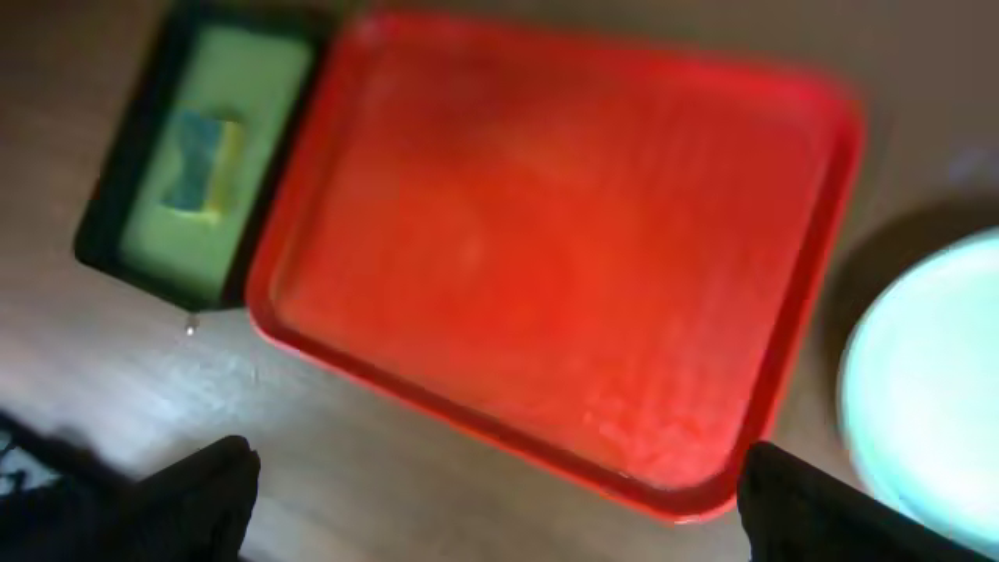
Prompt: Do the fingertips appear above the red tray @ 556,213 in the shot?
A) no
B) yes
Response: A)

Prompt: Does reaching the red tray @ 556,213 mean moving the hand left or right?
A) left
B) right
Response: B)

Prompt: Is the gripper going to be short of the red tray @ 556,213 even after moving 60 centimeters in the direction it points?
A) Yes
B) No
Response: B)

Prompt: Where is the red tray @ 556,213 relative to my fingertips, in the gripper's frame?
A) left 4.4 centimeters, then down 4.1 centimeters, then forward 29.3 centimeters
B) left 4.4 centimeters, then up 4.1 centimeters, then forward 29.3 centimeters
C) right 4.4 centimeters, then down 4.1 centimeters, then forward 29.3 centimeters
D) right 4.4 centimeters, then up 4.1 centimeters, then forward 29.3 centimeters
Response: C)

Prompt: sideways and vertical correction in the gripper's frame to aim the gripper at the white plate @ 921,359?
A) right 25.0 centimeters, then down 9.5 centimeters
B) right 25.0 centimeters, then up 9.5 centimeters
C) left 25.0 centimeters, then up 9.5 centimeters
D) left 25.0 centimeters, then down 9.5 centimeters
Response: A)

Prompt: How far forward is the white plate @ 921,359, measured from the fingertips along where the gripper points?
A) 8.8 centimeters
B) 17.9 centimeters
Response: B)

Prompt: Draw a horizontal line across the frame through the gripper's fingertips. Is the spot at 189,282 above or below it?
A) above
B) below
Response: A)

